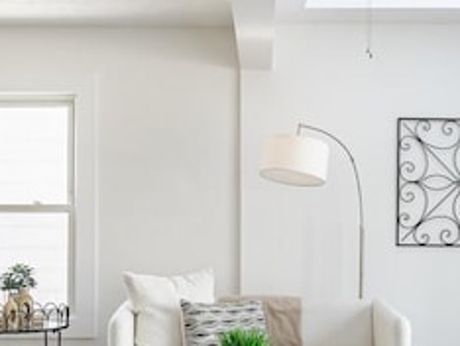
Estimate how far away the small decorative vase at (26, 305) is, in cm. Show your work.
Endpoints: (22, 286), (28, 329)
Physical size ≈ 25.3 cm
Size in pixels = √((28 - 22)² + (329 - 286)²) = 43 px
Focal length ≈ 800 px
Depth = focal length × physical size / size in pixels = 800 × 25.3 / 43 = 470.7 cm
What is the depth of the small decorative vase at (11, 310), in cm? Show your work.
Endpoints: (10, 291), (10, 331)
Physical size ≈ 23.3 cm
Size in pixels = 331 - 291 = 40 px
Depth = focal length × physical size / size in pixels = 800 × 23.3 / 40 = 466.0 cm
